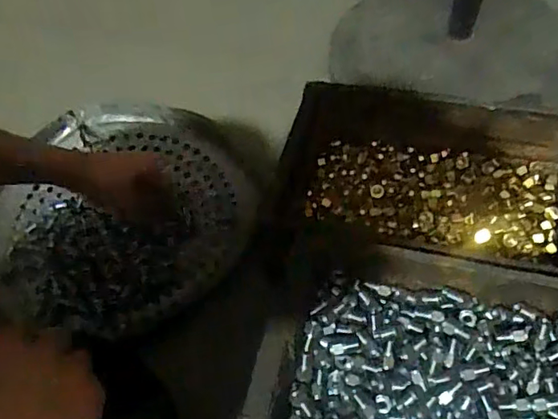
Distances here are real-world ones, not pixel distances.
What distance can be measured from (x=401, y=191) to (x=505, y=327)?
216mm

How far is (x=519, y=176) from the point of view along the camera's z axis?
2.281ft

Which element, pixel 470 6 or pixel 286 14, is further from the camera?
pixel 286 14

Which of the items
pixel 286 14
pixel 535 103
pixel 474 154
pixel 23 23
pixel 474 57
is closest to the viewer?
pixel 535 103

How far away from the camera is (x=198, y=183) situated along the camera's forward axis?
2.662 feet

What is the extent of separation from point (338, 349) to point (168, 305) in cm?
27.4

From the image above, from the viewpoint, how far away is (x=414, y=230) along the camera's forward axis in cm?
63.0

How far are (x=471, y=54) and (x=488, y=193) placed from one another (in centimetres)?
28.3

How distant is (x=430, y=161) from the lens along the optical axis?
70.8 cm

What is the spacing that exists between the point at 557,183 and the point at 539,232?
8.4 centimetres

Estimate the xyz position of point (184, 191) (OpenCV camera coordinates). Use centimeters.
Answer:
(-14.0, -2.6, 80.8)

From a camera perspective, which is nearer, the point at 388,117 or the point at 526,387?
the point at 526,387

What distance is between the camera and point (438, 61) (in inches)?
34.08

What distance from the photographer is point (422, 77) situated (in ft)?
2.834

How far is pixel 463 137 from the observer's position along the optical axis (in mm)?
701

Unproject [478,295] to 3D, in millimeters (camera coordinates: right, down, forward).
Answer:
(198, 85, 520)

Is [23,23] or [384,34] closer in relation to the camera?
[384,34]

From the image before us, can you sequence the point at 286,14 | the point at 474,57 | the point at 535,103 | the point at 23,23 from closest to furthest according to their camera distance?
the point at 535,103 → the point at 474,57 → the point at 286,14 → the point at 23,23

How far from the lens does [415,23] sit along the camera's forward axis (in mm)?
894

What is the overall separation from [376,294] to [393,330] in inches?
1.74

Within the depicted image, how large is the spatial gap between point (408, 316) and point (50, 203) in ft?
1.776

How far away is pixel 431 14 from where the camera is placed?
0.891 m

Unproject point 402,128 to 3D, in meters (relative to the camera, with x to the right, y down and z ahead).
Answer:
(0.164, -0.106, 0.709)
